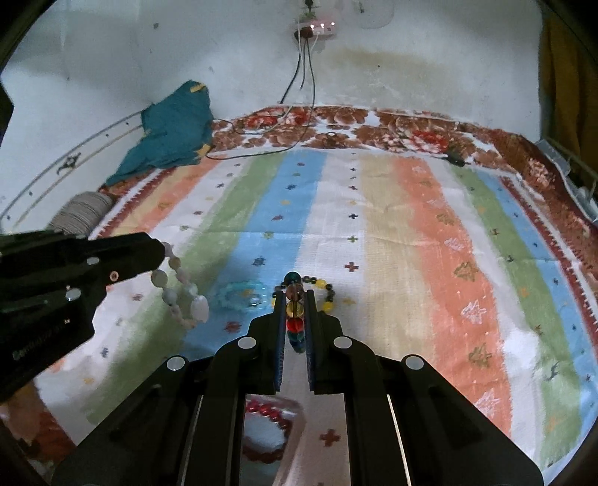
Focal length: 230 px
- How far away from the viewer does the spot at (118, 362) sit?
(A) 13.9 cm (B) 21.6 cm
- (B)
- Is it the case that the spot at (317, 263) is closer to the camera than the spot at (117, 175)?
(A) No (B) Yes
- (B)
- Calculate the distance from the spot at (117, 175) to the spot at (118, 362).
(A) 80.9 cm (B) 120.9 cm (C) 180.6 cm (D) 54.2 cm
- (A)
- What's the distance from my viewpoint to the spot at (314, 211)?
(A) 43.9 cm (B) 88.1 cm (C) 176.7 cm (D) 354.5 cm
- (A)
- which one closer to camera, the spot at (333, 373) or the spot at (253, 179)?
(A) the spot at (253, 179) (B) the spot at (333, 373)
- (B)
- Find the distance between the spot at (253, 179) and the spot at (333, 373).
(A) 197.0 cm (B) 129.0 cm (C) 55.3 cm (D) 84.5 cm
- (C)
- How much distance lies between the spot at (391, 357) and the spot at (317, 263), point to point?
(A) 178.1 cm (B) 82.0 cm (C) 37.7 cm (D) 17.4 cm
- (D)
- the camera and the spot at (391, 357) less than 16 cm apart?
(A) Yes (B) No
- (B)
